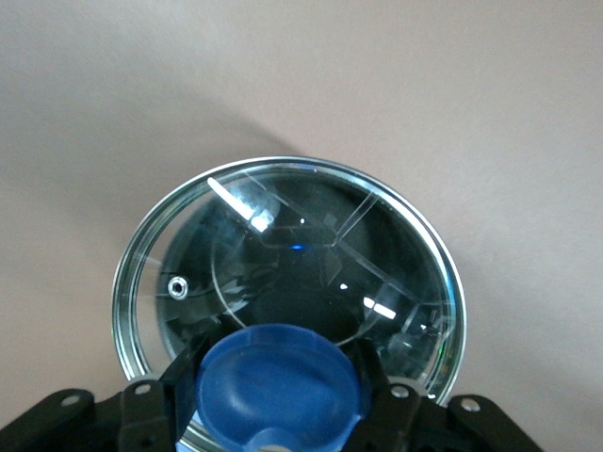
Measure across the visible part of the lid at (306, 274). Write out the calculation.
Physical span: about 16.0 cm
Edge pixels: (121, 260), (460, 287)
Apparent span = sqrt((460 - 121)^2 + (287 - 260)^2) = 340 px
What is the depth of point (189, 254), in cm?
20.1
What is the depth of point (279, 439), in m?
0.130
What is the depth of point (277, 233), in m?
0.215
